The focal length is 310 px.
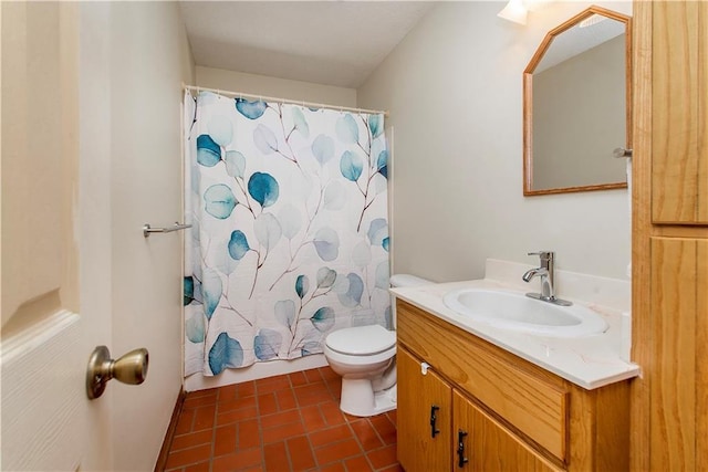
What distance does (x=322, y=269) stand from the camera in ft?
7.50

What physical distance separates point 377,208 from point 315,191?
1.61 feet

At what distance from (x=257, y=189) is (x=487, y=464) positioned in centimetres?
187

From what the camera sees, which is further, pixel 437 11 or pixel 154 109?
pixel 437 11

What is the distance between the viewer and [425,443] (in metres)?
1.14

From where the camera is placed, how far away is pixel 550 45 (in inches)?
47.6

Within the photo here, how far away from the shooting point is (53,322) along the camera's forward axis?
0.33 meters

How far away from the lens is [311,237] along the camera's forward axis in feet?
7.38

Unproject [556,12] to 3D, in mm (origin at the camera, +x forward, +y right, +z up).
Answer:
(1179, 768, 845)

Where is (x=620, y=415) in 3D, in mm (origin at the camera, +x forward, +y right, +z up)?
(646, 551, -371)

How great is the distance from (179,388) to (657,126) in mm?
2366

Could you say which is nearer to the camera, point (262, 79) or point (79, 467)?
point (79, 467)

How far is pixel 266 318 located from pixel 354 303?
651 mm

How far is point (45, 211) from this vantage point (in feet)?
1.04

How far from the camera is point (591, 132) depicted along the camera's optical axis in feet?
3.65

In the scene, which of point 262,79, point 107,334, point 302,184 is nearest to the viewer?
point 107,334

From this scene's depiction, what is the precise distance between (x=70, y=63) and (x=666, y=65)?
91cm

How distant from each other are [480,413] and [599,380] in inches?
15.0

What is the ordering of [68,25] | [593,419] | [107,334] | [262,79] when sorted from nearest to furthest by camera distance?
[68,25]
[107,334]
[593,419]
[262,79]

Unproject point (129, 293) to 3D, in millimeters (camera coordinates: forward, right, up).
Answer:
(1038, -746, -192)

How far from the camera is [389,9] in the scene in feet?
6.04

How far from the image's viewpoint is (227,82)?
258 centimetres

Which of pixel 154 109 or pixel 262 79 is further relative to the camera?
pixel 262 79
